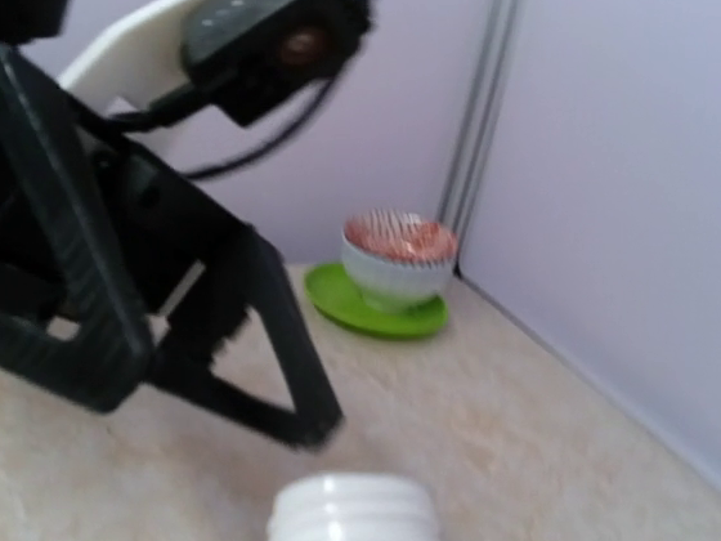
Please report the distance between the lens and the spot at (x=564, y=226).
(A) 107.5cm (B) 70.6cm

B

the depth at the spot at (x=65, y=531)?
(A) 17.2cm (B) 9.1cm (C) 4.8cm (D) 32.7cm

D

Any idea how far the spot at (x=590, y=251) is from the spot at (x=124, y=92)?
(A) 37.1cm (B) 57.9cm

B

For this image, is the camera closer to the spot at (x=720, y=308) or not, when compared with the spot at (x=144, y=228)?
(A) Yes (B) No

B

